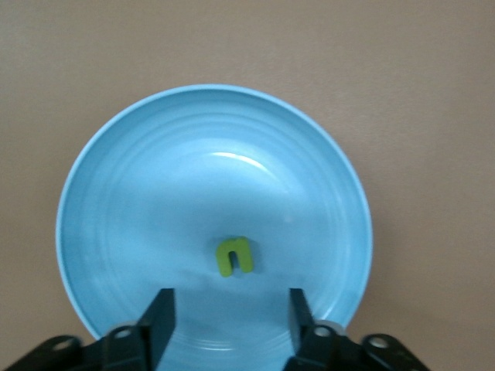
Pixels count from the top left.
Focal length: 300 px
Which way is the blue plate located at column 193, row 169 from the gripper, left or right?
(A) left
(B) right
A
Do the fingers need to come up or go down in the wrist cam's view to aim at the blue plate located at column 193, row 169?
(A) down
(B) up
B
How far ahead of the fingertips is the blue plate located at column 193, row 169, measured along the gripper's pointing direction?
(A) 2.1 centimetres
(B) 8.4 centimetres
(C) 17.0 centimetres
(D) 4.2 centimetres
D
